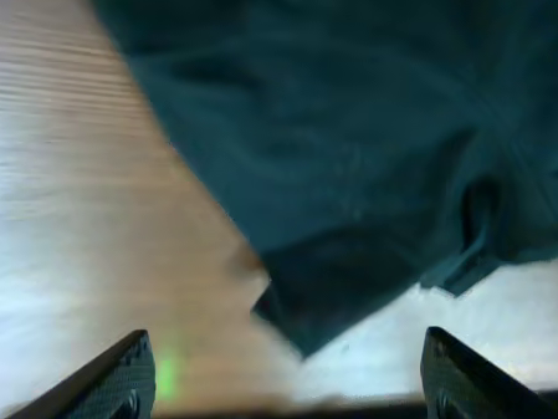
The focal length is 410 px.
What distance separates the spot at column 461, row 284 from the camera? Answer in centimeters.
Approximately 20.3 centimeters.
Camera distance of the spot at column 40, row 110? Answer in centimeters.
Approximately 11.7 centimeters.
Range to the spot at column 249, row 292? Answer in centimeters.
Approximately 18.7 centimeters.
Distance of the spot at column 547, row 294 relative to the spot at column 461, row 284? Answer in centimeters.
Approximately 6.4 centimeters.
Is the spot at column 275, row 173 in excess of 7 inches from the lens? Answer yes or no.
No.
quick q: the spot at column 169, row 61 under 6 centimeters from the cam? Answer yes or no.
No.
